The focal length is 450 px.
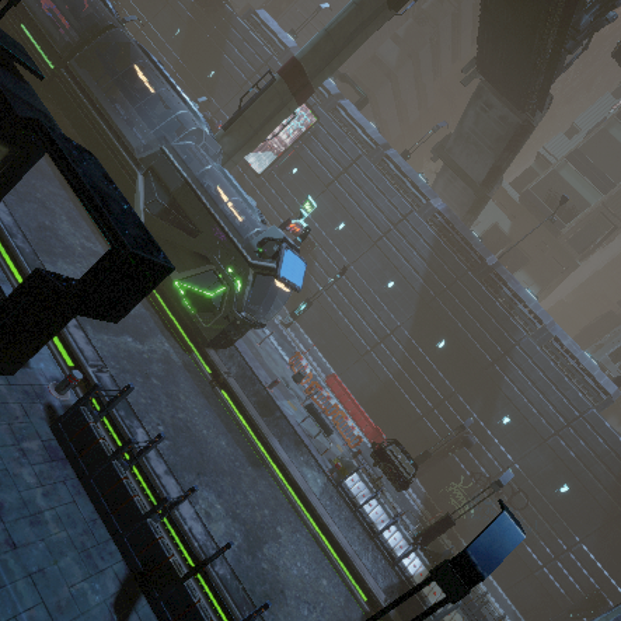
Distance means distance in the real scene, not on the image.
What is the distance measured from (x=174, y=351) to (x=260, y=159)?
24.8 metres

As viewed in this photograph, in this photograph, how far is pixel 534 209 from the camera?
47.2 m

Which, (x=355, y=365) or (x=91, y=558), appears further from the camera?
(x=355, y=365)

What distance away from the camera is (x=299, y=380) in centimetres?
2113

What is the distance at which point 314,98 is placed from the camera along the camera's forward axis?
3804 centimetres

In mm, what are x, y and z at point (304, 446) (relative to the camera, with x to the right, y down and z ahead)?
(-199, 5620, 17928)

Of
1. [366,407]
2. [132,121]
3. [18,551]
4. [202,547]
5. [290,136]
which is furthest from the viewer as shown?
[290,136]

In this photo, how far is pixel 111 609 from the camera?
21.6 feet

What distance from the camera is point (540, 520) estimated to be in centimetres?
2713

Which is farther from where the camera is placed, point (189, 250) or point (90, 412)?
point (189, 250)

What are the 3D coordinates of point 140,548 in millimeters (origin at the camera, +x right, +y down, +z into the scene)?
(-2849, 4043, 7365)

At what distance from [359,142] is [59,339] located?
97.5 ft

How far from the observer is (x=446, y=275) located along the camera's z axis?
31.6 meters

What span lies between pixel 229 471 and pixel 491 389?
21.6m

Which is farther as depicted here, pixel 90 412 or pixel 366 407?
pixel 366 407

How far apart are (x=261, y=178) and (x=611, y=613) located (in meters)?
34.5

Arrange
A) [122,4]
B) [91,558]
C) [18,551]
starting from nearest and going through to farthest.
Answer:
[18,551] < [91,558] < [122,4]

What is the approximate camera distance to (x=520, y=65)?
25.8 metres

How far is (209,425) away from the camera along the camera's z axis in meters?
15.2

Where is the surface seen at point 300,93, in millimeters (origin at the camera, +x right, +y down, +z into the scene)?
(-415, -10733, 23617)

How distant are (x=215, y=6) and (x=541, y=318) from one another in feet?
121

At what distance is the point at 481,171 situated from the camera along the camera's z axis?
114 feet

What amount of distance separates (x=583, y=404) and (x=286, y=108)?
25014 mm
